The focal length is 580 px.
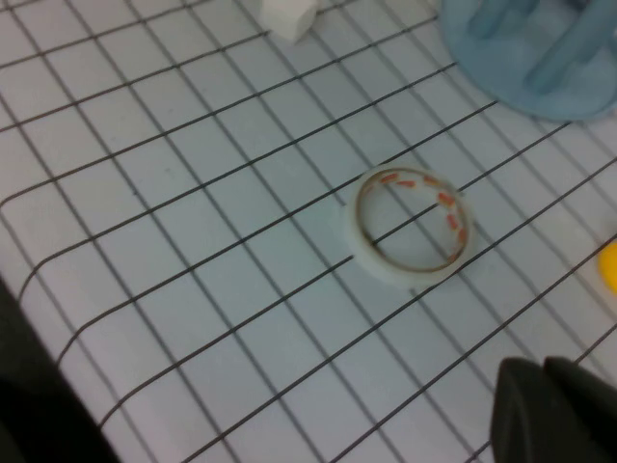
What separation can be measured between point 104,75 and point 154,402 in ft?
0.761

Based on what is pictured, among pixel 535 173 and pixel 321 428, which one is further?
pixel 535 173

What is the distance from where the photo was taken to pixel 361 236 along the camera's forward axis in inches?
15.07

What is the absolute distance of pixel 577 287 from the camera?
0.425m

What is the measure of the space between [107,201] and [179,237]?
5.1cm

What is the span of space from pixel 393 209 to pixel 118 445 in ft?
0.770

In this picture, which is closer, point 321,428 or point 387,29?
point 321,428

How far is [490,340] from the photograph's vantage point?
1.282 feet

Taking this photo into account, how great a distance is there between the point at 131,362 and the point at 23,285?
83mm

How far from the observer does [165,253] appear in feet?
1.204

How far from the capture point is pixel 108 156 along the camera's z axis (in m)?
0.388

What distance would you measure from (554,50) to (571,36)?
1.9cm

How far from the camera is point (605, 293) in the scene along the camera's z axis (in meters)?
0.428

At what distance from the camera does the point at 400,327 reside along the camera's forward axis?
38.0 centimetres

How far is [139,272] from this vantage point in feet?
1.174

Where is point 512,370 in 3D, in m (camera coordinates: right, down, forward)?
(0.039, 0.024, 0.107)

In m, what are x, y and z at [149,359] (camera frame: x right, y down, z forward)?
(-0.087, 0.070, 0.338)

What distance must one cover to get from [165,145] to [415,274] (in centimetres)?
19.1

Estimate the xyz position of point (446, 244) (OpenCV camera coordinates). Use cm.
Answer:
(10.3, 0.4, 41.4)

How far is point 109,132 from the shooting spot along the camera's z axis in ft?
1.298
